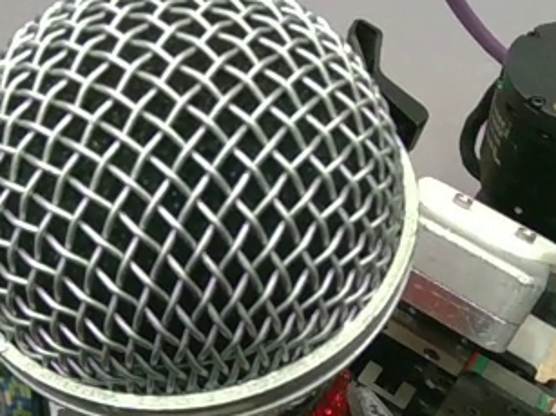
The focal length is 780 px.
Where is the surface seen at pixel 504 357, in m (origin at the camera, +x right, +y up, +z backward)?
(0.072, -0.048, -0.245)

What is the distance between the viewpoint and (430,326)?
0.831ft

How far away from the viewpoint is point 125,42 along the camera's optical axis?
80mm

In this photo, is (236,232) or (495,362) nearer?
(236,232)

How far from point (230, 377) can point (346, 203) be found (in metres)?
0.023

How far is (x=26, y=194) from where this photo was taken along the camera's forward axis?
7.9cm

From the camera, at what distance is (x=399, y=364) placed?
279 millimetres

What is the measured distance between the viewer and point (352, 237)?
83mm

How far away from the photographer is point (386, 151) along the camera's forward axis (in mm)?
88

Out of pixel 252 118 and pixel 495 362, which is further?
pixel 495 362

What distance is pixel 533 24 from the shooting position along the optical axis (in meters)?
0.616

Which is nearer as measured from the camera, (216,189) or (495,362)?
(216,189)

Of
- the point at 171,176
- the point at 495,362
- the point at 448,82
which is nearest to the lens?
the point at 171,176

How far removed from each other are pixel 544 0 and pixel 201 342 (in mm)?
586

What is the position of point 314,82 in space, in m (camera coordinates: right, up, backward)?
(0.004, 0.013, -0.081)

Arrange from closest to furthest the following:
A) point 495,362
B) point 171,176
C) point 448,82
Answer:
point 171,176
point 495,362
point 448,82

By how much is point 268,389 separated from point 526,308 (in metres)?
0.135

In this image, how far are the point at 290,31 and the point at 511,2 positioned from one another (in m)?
0.571

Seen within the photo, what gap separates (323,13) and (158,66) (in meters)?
0.594

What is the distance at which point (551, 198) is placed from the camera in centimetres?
28.3

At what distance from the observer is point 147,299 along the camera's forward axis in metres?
0.078

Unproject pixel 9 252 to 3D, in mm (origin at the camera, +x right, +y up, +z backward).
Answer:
(-28, -5, -81)

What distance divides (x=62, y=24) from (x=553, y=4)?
58.2 cm
